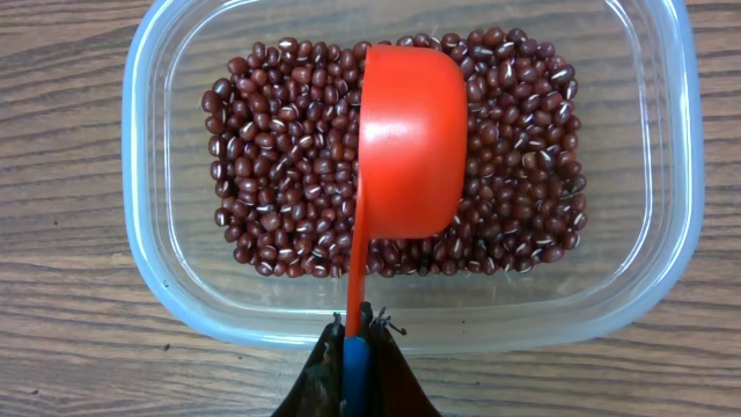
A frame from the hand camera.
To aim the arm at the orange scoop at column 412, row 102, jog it 1.2 cm right and 5.5 cm up.
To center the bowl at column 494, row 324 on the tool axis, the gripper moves 5.7 cm right and 4.6 cm down.
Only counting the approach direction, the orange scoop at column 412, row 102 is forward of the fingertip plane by 3.0 cm.
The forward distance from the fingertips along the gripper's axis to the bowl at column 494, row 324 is 5.9 cm.
